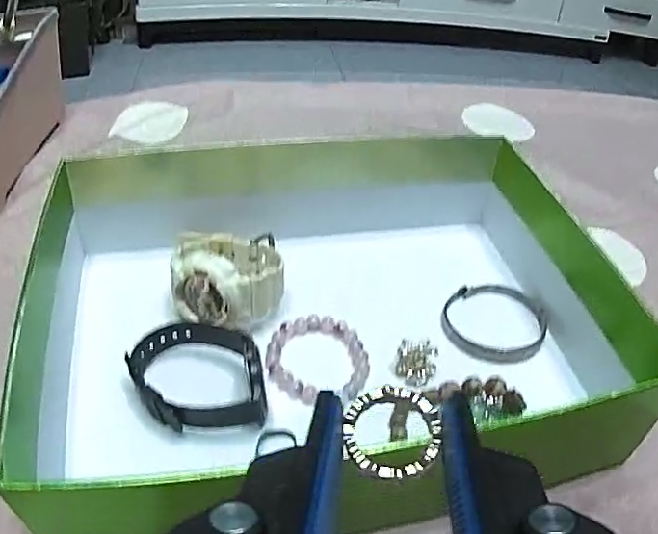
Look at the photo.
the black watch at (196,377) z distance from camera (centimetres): 29
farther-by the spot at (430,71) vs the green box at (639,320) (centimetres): 150
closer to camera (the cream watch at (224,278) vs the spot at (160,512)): spot at (160,512)
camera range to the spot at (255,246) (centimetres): 34
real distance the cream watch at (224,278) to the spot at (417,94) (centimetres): 35
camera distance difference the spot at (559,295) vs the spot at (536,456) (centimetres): 10
